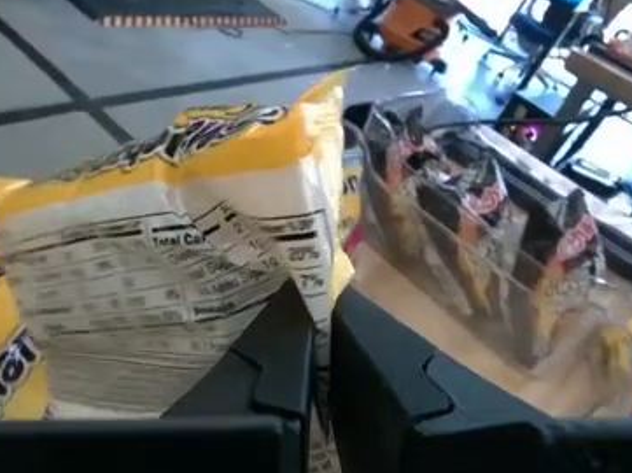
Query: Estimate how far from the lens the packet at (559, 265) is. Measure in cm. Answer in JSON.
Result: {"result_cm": 43.4}
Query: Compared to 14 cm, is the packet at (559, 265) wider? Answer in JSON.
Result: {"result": false}
